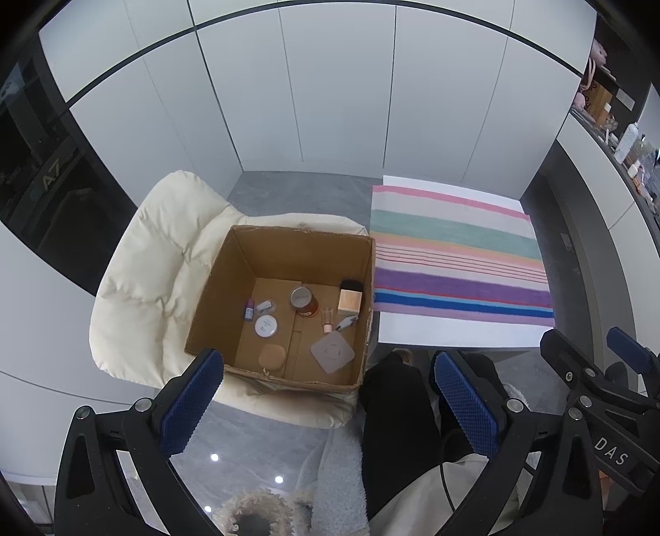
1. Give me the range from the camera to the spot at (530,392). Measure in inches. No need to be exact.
32 inches
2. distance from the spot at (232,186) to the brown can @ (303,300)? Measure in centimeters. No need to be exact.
121 centimeters
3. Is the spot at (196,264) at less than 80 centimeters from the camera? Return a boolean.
True
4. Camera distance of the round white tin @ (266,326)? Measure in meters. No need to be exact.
0.60 meters
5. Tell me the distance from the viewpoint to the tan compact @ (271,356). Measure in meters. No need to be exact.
0.56 meters
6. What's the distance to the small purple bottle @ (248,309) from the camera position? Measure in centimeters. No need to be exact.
62 centimeters
